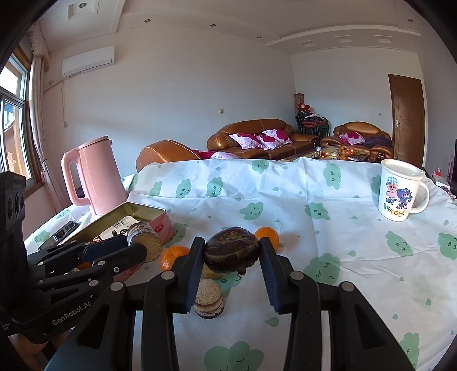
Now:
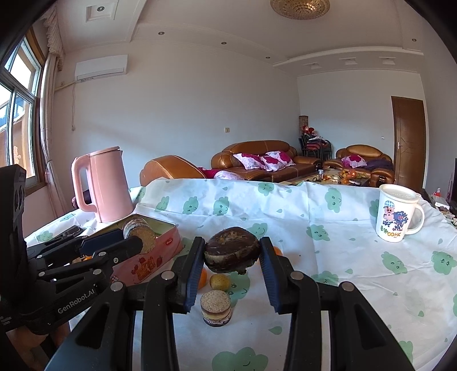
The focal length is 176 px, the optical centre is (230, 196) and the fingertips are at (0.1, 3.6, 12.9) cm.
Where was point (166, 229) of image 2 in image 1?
[157, 215]
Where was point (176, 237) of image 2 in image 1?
[166, 223]
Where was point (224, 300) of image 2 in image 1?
[214, 290]
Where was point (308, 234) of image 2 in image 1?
[307, 212]
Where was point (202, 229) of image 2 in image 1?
[194, 212]
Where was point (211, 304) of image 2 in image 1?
[200, 295]
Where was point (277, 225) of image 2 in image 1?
[274, 204]
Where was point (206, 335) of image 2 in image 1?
[198, 328]
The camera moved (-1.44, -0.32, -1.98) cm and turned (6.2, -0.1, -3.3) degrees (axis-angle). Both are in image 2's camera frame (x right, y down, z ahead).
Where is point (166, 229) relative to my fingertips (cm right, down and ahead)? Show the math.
Same point in image 1: (157, 215)
Lens distortion: too large to triangulate
Depth by eye ≈ 32.1 cm
Right of the camera ≈ -12.4 cm
Down from the camera ≈ 6.5 cm
Offset = (right, down, depth) - fingertips = (-12.4, 6.5, 32.1) - (0.1, 3.6, 12.9) = (-12.5, 2.9, 19.2) cm
Between the fingers? no
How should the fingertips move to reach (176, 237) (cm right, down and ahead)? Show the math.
Same point in image 1: (166, 223)
Lens distortion: small
Without the rotation = (166, 223) rotated by (-6.2, 0.1, 3.3) degrees = (163, 239)
Disparity in x = 163 - 176 = -13 px
Pixels from centre = 163 - 230 = -67 px
Depth = (focal length * move right - pixels from centre * move ahead) / disparity = (176 * (-1.44) - (-67) * (-1.98)) / (-13) = (-253.44 - 132.66) / (-13) = -386.1 / (-13) = 29.7 cm
Right of the camera ≈ -9.7 cm
Down from the camera ≈ 7.3 cm
Offset = (right, down, depth) - fingertips = (-9.7, 7.3, 29.7) - (0.1, 3.6, 12.9) = (-9.8, 3.7, 16.8) cm
Between the fingers? no
